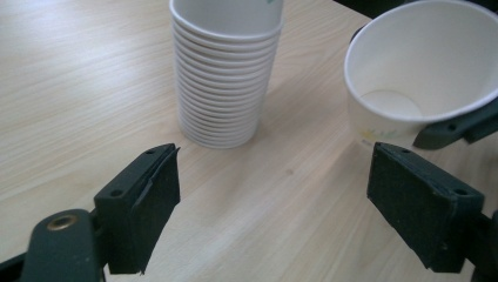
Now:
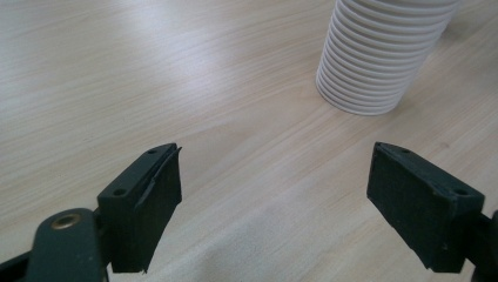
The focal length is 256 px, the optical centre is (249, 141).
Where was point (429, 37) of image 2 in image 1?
[254, 82]
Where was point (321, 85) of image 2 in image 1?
[180, 121]
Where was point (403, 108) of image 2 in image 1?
[259, 138]
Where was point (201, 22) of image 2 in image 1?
[60, 50]
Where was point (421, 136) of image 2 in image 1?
[270, 165]
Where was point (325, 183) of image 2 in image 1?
[172, 228]
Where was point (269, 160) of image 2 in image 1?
hidden
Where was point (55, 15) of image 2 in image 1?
out of view
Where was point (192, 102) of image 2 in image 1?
[32, 150]
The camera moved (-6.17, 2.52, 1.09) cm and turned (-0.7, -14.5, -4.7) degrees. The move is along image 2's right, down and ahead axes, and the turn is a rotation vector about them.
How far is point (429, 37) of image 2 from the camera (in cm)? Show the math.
Match in image 1: (254, 82)
Lens distortion: small
Corrected for the turn = (254, 82) rotated by (0.7, 14.5, 4.7) degrees = (326, 80)
Disparity in x = 326 - 429 = -103 px
Pixels from centre = 326 - 249 = 77 px
Depth = (focal length * move right - pixels from centre * move ahead) / disparity = (256 * (-6.17) - 77 * 1.09) / (-103) = (-1579.52 - 83.93) / (-103) = -1663.45 / (-103) = 16.2 cm
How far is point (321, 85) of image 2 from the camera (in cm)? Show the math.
Match in image 1: (180, 121)
Lens distortion: small
Corrected for the turn = (180, 121) rotated by (0.7, 14.5, 4.7) degrees = (248, 116)
Disparity in x = 248 - 321 = -73 px
Pixels from centre = 248 - 249 = -1 px
Depth = (focal length * move right - pixels from centre * move ahead) / disparity = (256 * (-6.17) - (-1) * 1.09) / (-73) = (-1579.52 - (-1.09)) / (-73) = -1578.43 / (-73) = 21.6 cm
